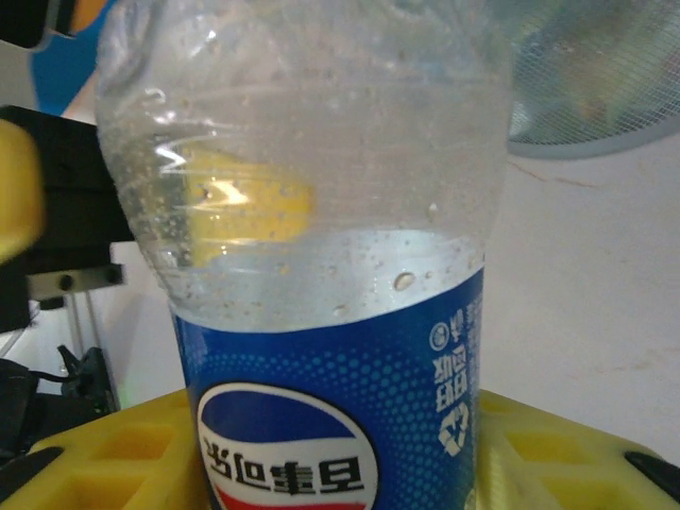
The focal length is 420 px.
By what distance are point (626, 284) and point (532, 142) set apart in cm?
10.4

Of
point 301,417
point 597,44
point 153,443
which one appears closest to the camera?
point 301,417

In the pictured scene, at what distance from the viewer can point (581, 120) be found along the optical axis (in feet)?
0.769

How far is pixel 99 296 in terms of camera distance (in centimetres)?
56.1

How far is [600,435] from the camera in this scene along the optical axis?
0.068 metres

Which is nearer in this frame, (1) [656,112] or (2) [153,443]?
(2) [153,443]

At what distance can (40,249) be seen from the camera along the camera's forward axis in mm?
139

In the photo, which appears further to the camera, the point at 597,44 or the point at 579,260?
the point at 579,260

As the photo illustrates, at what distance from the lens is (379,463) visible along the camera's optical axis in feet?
0.169

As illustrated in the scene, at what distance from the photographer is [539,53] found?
0.197m

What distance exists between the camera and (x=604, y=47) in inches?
7.31

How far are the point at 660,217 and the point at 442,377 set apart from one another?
0.245 m

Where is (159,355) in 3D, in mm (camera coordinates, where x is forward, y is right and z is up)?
(434, -186, -105)

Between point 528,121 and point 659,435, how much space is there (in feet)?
0.588

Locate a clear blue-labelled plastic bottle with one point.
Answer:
(320,214)

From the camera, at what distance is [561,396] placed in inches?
8.74

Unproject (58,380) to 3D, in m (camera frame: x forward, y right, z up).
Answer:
(0.485, -0.328, -0.148)

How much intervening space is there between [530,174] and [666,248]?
91mm
